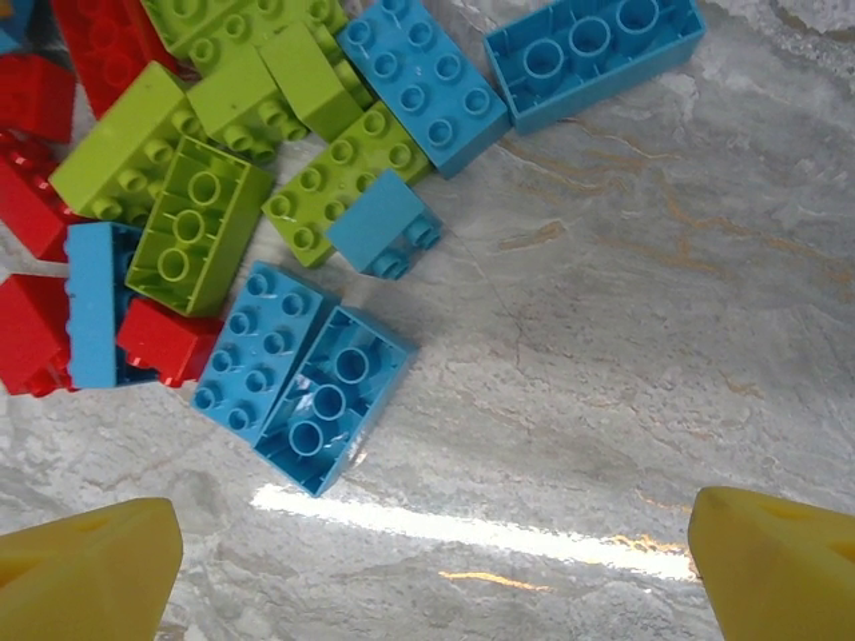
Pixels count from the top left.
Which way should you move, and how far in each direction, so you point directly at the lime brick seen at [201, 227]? You'd go 0.09 metres to the left and 0.02 metres up.
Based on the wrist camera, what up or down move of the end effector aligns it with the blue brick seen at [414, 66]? 0.08 metres up in the wrist view.
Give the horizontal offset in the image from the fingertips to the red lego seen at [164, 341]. From here, 0.10 metres to the left.
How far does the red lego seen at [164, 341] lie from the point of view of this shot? It's roughly 0.19 metres from the lens.
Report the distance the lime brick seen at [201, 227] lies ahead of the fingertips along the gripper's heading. 0.12 metres ahead.
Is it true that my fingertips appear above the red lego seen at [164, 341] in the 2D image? No.
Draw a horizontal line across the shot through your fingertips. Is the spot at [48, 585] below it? Yes.
